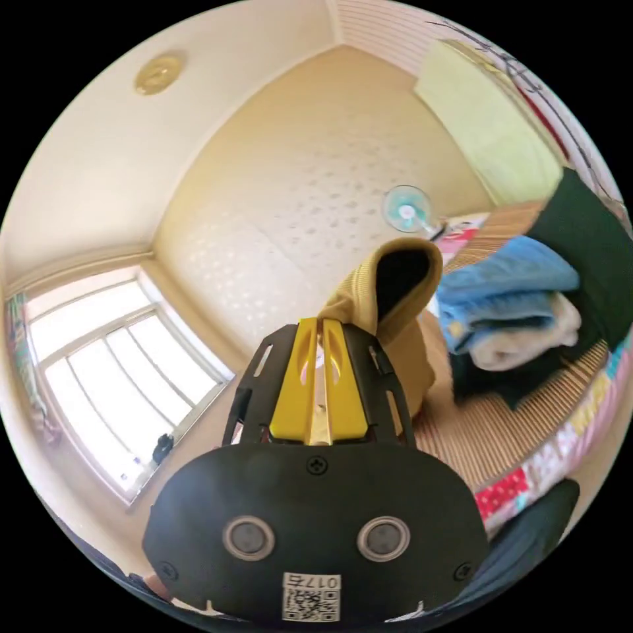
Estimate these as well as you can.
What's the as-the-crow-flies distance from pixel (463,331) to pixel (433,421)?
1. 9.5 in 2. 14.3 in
1.

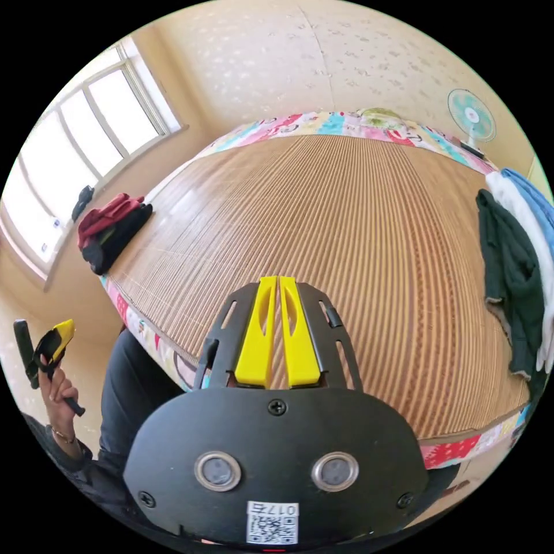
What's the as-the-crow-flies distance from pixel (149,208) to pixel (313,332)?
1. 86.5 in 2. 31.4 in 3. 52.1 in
2.

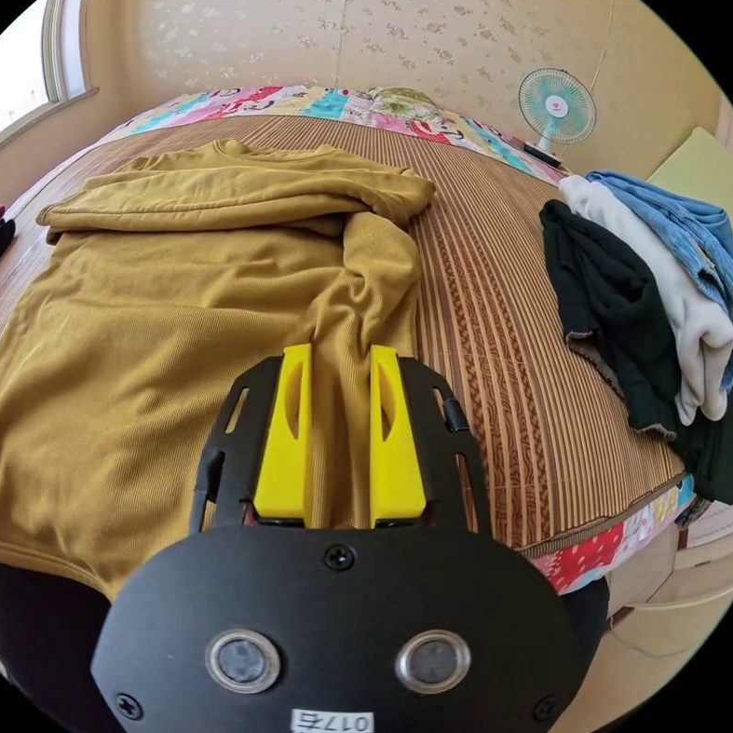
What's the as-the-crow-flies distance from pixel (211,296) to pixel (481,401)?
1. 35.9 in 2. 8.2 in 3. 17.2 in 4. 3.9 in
2.

